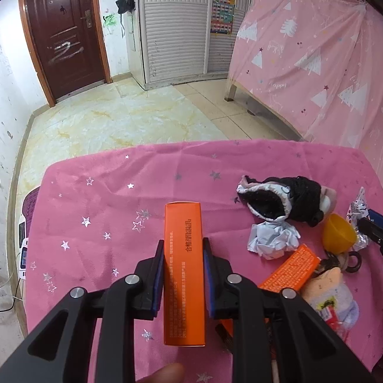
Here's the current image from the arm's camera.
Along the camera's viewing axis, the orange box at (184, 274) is 9.4 cm out.
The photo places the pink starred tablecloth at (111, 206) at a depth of 16.0 cm.
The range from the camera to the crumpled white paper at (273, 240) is 13.1 cm.
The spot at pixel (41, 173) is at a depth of 109.1 cm.
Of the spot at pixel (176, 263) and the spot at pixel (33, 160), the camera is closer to the spot at pixel (176, 263).
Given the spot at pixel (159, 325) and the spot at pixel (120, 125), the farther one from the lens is the spot at pixel (120, 125).
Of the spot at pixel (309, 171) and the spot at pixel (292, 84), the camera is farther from the spot at pixel (292, 84).
